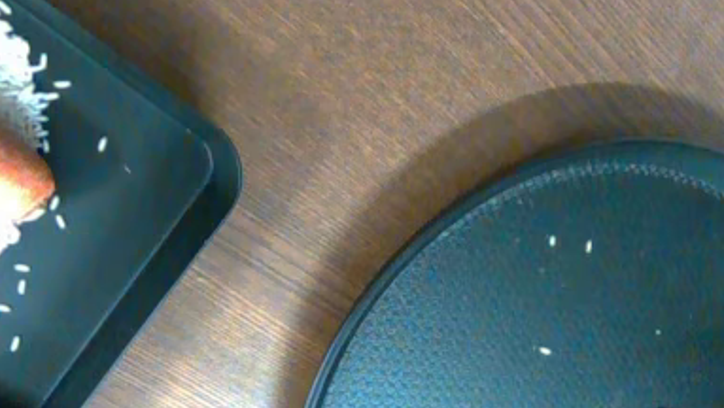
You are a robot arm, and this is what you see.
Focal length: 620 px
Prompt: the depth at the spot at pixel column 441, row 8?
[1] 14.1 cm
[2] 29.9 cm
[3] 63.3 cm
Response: 2

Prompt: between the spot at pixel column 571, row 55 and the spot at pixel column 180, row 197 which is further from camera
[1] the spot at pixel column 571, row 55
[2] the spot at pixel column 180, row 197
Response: 1

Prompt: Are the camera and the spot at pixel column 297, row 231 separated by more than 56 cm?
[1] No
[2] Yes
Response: 1

